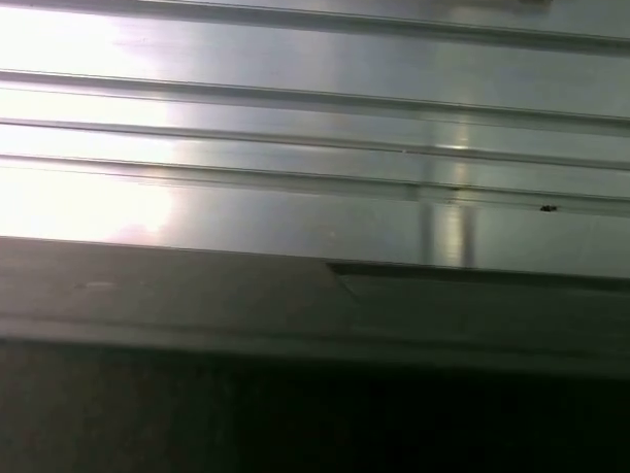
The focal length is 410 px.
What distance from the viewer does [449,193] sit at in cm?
21.0

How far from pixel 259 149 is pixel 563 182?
15.5cm

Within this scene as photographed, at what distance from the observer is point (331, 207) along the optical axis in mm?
211

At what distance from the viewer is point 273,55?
0.196 m

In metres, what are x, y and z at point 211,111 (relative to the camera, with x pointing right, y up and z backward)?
(-0.050, 0.061, -0.200)

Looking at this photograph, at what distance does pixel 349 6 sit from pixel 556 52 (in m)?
0.105

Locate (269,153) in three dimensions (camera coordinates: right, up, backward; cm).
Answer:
(-2.2, 4.1, -20.3)

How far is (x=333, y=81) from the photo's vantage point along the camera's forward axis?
197 millimetres

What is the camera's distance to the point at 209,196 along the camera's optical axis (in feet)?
0.684

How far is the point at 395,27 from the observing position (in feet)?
0.649

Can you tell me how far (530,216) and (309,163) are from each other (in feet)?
0.390

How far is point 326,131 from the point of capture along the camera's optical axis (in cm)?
20.2

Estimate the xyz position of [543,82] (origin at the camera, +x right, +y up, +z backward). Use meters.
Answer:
(0.113, 0.076, -0.199)

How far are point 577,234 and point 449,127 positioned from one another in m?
0.092

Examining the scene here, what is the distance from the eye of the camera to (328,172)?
20.3cm

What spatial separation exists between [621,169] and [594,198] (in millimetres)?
19

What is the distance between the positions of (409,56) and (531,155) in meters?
0.079

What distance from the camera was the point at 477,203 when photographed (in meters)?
0.211
